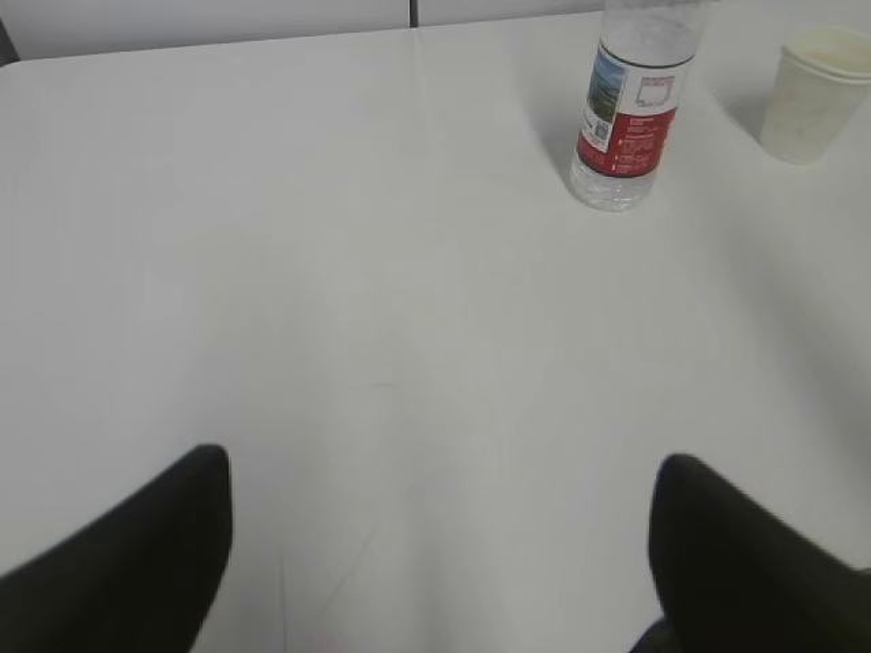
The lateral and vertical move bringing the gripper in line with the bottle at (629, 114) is 121 millimetres to the right and 36 millimetres up.
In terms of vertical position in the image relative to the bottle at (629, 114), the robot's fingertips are further down.
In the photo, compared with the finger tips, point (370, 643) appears lower.
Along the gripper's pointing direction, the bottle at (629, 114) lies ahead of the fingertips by 361 millimetres.
